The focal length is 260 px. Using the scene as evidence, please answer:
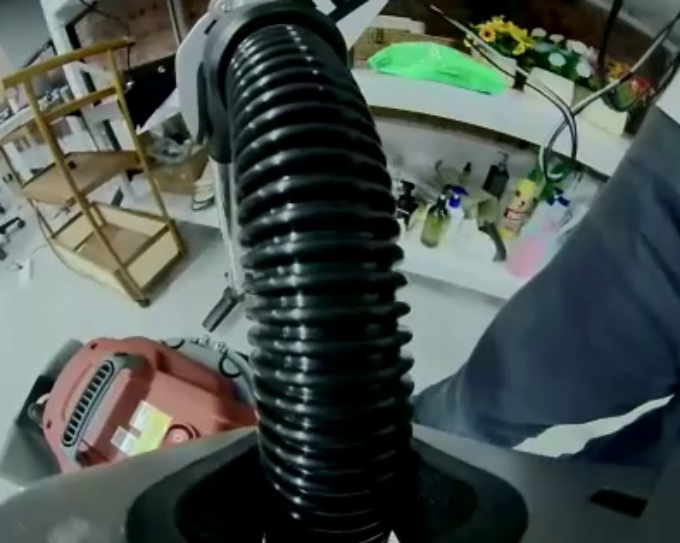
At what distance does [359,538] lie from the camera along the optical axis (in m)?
0.065

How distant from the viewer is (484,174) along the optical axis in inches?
40.53

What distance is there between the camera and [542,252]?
2.108 ft

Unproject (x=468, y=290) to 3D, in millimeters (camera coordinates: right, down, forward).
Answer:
(458, 62, 889)

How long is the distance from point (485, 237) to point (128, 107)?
106.2 centimetres

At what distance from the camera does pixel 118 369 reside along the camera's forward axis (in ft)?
0.742

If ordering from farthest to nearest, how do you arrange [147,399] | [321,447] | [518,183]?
1. [518,183]
2. [147,399]
3. [321,447]

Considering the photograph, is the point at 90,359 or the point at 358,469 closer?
the point at 358,469

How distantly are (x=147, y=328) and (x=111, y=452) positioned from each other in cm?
70.8

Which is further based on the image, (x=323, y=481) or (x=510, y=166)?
(x=510, y=166)

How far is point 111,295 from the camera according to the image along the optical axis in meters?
0.834

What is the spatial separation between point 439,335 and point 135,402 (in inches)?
30.43

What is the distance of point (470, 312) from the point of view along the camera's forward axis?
829 mm

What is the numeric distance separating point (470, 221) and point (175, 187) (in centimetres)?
106.2

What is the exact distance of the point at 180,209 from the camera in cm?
88.9

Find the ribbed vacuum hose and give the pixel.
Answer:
[311,273]

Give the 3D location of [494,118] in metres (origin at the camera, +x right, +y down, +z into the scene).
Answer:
(0.284, -0.286, 0.418)

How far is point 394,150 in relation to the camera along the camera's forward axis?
43.90 inches
